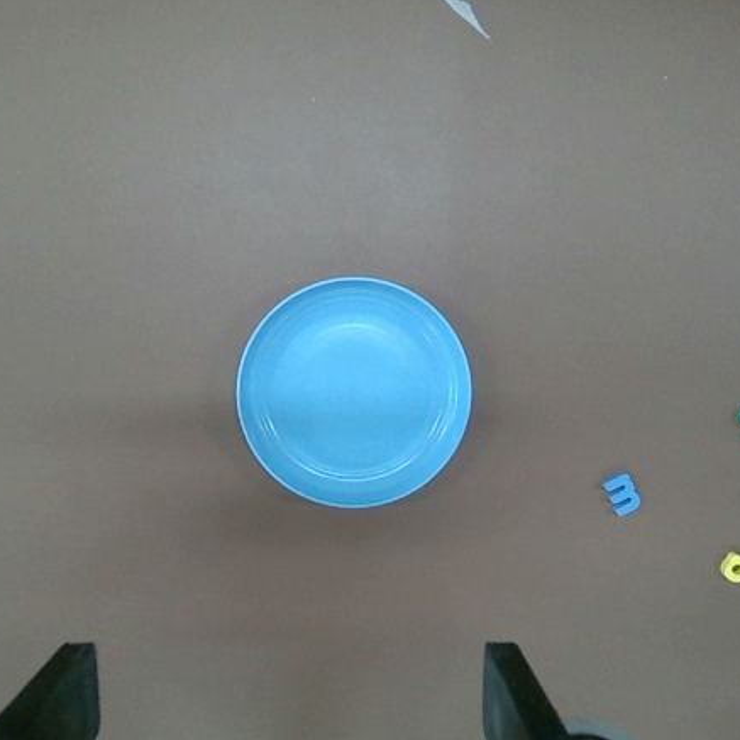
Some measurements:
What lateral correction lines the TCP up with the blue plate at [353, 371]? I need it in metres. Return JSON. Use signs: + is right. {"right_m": 0.026}
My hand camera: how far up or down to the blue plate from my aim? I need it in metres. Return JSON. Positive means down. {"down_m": -0.058}
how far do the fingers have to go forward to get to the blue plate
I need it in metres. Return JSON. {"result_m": 0.410}
